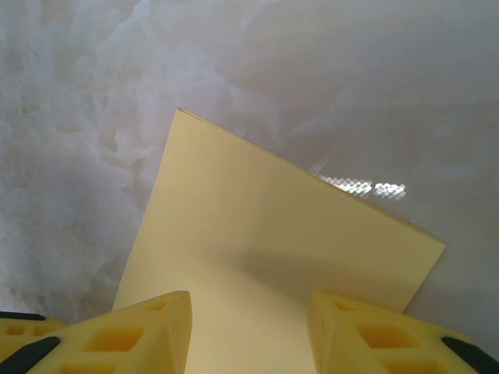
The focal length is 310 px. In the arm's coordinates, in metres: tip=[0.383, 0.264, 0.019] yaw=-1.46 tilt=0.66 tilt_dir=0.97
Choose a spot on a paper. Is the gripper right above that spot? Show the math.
Paper: at (243, 230)
Spot straight below the gripper: (267, 294)
Gap right in the image ≈ -0.009 m
Gap up in the image ≈ 0.021 m
Image right, in the arm's axes = (cos(yaw), sin(yaw)) = (cos(-1.46), sin(-1.46)) = (0.111, -0.994)
Image up, in the arm's axes = (-sin(yaw), cos(yaw)) = (0.994, 0.111)
Move = gap right × image right + gap up × image up = -0.009 × (0.111, -0.994) + 0.021 × (0.994, 0.111) = (0.020, 0.011) m
Target = tip + move = (0.383, 0.264) + (0.020, 0.011) = (0.403, 0.275) m
Distance to move = √(0.020² + 0.011²) = 0.023 m
Lined up (within 0.02 m)? 0.023 ≥ 0.02, so no
